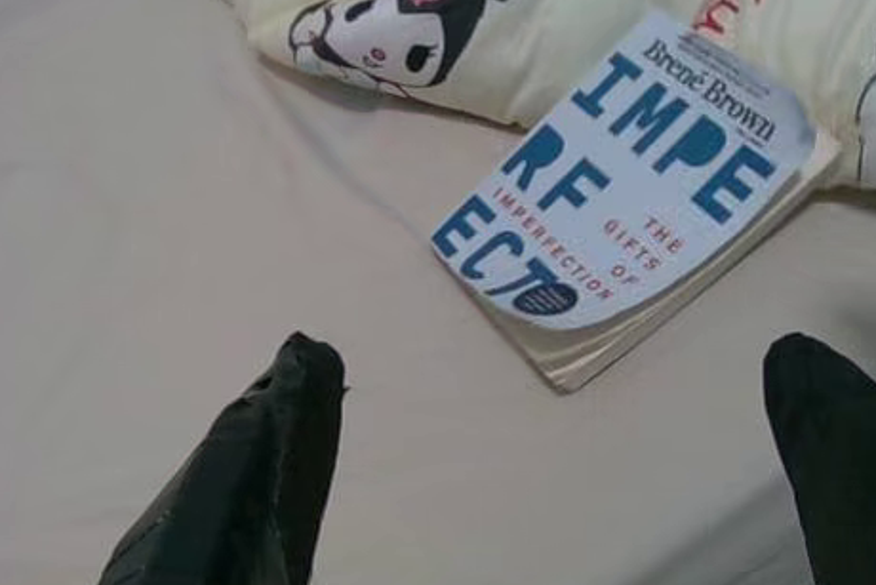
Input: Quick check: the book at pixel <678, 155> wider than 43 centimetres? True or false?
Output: false
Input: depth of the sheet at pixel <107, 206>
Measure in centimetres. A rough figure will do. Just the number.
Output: 58
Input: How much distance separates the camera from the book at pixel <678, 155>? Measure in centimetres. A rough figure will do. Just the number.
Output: 42
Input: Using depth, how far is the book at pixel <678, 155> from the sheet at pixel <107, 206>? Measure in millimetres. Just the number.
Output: 414
